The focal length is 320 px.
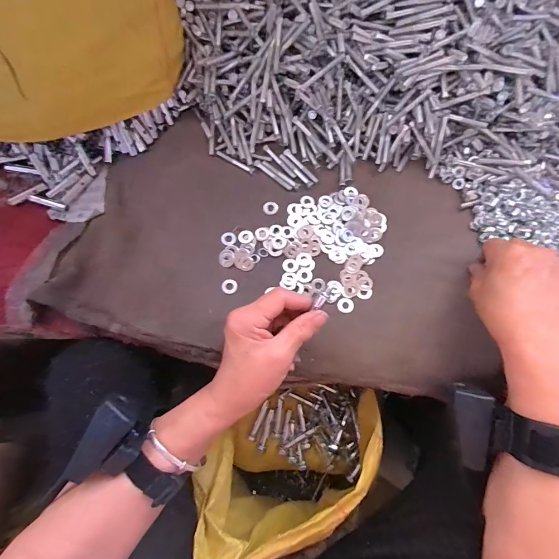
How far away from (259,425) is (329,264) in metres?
0.25

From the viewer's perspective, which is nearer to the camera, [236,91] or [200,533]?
[200,533]

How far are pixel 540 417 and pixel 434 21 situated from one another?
0.41 meters

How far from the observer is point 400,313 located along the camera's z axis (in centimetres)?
34.6

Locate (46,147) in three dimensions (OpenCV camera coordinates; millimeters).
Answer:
(-278, -157, 377)

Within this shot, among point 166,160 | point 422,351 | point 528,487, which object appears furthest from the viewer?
point 166,160

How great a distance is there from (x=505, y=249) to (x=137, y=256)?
1.213 ft

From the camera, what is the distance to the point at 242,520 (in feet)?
1.44

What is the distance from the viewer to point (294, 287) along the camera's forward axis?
0.36 m

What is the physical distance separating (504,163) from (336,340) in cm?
28.8

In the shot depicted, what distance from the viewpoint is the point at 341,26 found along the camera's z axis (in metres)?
0.36

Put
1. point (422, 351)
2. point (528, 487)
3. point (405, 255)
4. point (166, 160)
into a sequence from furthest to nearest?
1. point (166, 160)
2. point (405, 255)
3. point (422, 351)
4. point (528, 487)

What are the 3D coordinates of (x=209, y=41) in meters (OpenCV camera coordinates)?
(-0.085, -0.290, 0.386)

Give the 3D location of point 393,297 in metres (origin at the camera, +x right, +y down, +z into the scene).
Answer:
(0.127, 0.020, 0.352)

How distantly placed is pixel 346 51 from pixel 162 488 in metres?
0.48

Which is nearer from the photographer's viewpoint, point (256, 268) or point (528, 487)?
point (528, 487)

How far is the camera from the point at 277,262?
36.5cm

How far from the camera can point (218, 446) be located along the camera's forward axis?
41.3 cm

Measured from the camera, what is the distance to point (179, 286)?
35.5 centimetres

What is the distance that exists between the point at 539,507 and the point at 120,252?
0.44 m

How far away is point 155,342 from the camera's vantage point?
344 millimetres

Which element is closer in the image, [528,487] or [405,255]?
[528,487]

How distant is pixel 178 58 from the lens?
377 millimetres
